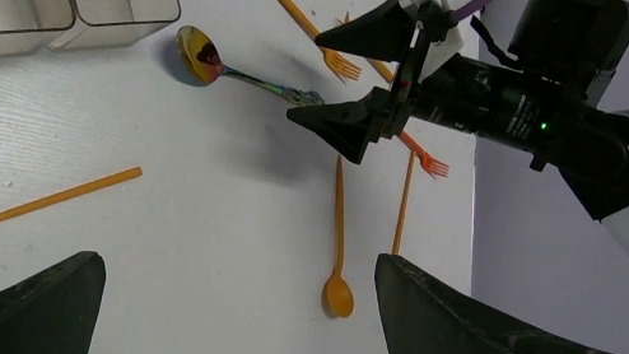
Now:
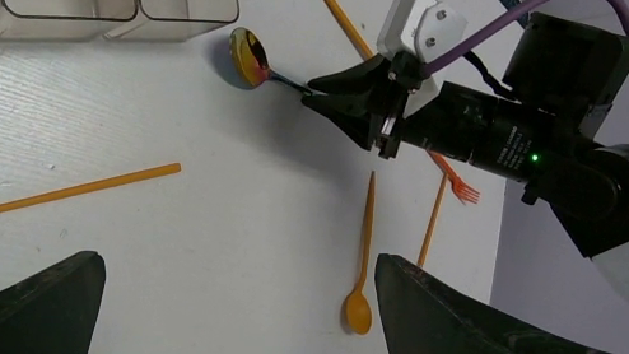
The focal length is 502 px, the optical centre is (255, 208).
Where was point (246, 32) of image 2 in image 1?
[192, 29]
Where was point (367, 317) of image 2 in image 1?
[349, 300]
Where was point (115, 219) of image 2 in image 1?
[80, 229]
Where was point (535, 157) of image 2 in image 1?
moved
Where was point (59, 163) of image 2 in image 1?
[16, 179]
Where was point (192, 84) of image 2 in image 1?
[145, 87]
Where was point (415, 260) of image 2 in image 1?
[392, 238]
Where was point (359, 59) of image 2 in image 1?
[312, 45]
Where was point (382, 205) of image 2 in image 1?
[352, 188]
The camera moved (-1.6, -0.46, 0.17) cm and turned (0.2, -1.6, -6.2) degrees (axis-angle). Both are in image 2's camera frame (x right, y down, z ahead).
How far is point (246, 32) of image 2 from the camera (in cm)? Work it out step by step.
In image 1: (192, 29)
Lens distortion: small
With the camera's turn undone = (192, 29) rotated by (-0.2, 1.6, 6.2) degrees = (226, 26)
Shift in x = 226 − 246 = -20 px
Pixels from centre = 226 − 255 = -29 px
Depth = (focal length × move right − pixels from centre × move ahead) / shift = (502 × (-1.6) − (-29) × 0.17) / (-20) = (-803.2 − (-4.93)) / (-20) = -798.27 / (-20) = 39.9 cm
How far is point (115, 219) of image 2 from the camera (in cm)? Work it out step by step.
In image 1: (80, 229)
Lens distortion: small
With the camera's turn undone = (80, 229) rotated by (-0.2, 1.6, 6.2) degrees = (94, 212)
Shift in x = 94 − 115 = -21 px
Pixels from centre = 94 − 255 = -161 px
Depth = (focal length × move right − pixels from centre × move ahead) / shift = (502 × (-1.6) − (-161) × 0.17) / (-21) = (-803.2 − (-27.37)) / (-21) = -775.83 / (-21) = 36.9 cm
